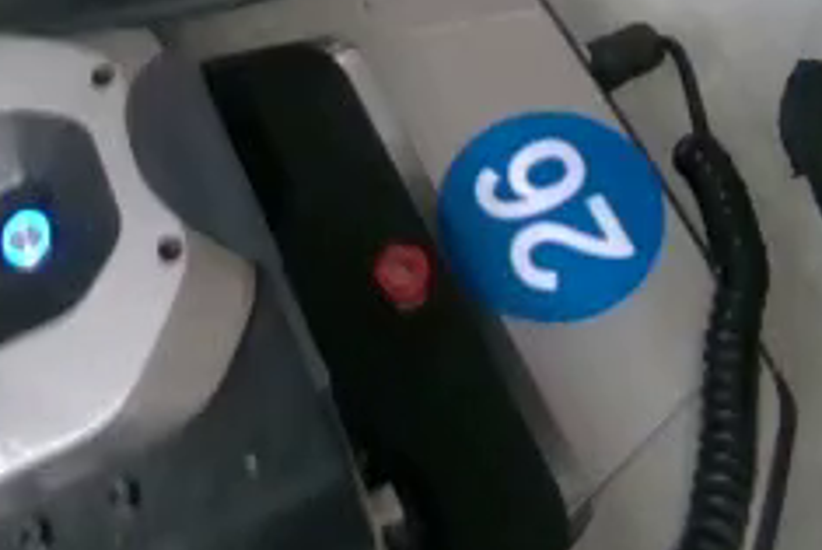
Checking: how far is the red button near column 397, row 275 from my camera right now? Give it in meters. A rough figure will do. 0.50 meters
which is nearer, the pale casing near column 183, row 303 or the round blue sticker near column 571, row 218 the pale casing
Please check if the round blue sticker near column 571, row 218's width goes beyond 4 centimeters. yep
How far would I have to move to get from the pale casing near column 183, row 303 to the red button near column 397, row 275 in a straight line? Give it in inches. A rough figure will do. 8 inches
